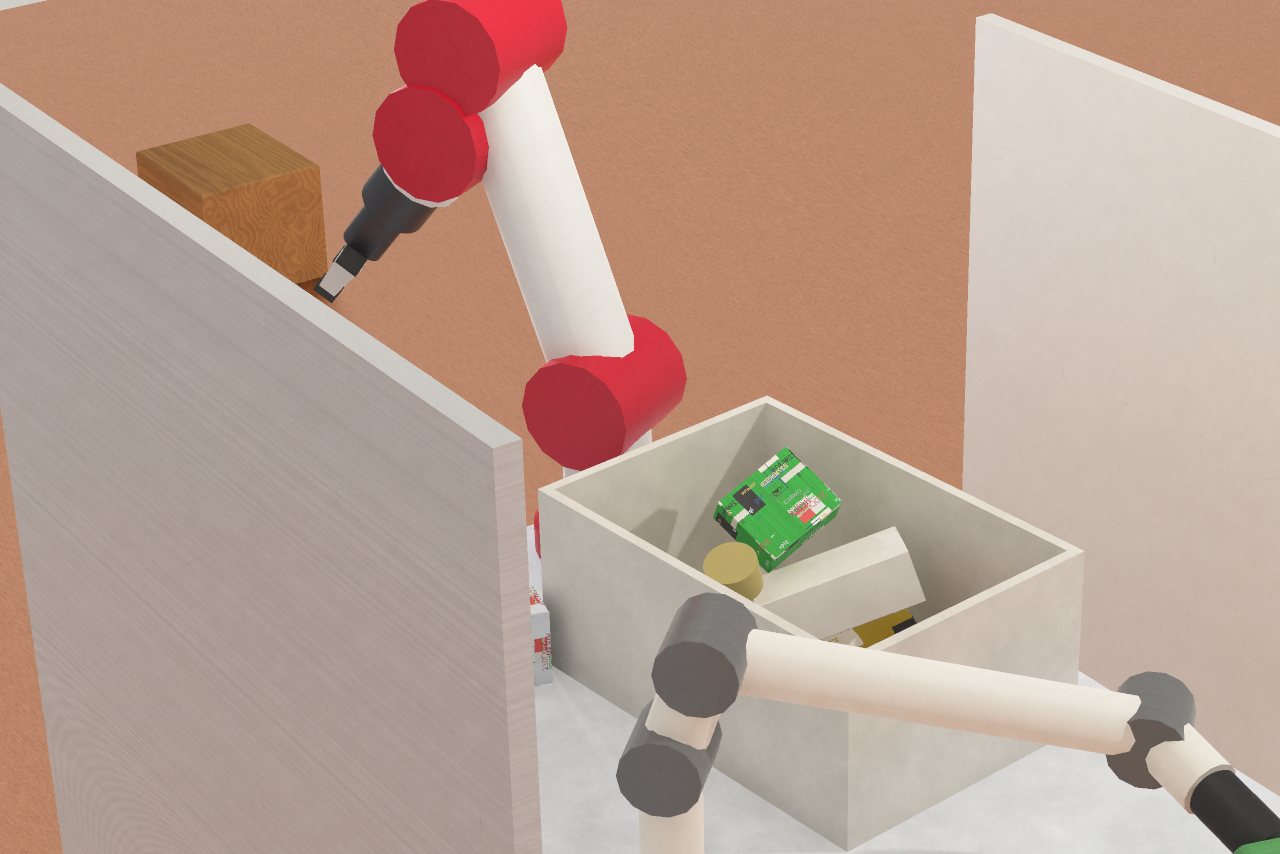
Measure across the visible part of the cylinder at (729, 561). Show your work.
Physical size ≈ 5.0 cm
Opposite edges: (711, 551), (763, 580)
Size in pixels = √((763 - 711)² + (580 - 551)²) = 60 px
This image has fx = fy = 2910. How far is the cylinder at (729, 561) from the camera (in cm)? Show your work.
Depth = focal length × physical size / size in pixels = 2910 × 5.0 / 60 = 242.5 cm
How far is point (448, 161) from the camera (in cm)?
253.0
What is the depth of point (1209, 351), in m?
2.703
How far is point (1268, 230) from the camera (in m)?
2.593
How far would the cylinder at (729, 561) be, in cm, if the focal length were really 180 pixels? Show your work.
Depth = focal length × physical size / size in pixels = 180 × 5.0 / 60 = 15.0 cm
